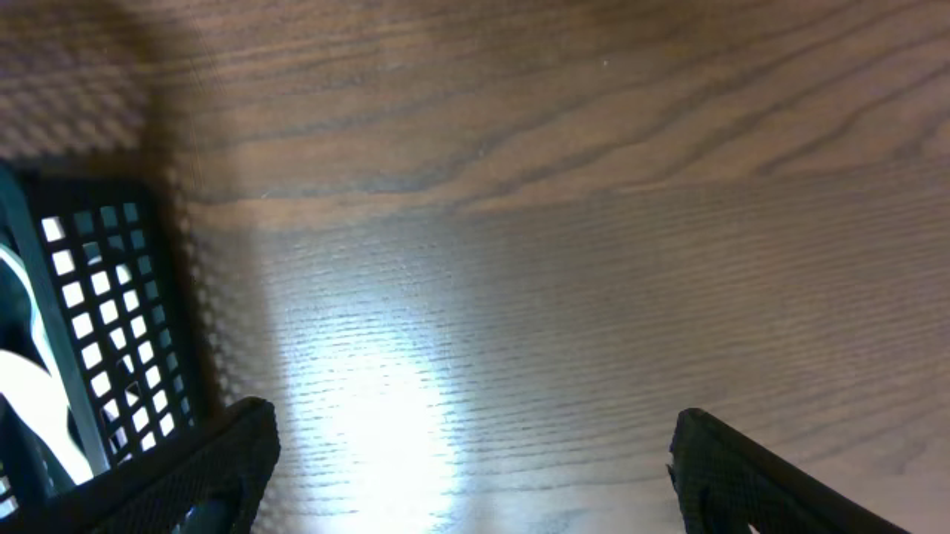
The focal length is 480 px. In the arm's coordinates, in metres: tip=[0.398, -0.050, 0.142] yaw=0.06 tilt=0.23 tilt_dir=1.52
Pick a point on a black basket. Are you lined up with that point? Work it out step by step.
Black basket: pixel (80, 224)
Where the gripper would land: (464, 272)
Error right in the image ≈ -0.146 m
Error up in the image ≈ 0.032 m
Image right, in the arm's axes = (cos(yaw), sin(yaw)) = (cos(0.06), sin(0.06)) = (0.998, 0.060)
Image up, in the arm's axes = (-sin(yaw), cos(yaw)) = (-0.060, 0.998)
Move = error right × image right + error up × image up = -0.146 × (0.998, 0.060) + 0.032 × (-0.060, 0.998) = (-0.148, 0.023) m
Target = tip + move = (0.398, -0.050) + (-0.148, 0.023) = (0.250, -0.027) m
Length of the move = √((-0.148)² + 0.023²) = 0.150 m
Lined up (within 0.02 m)? 0.150 ≥ 0.02, so no
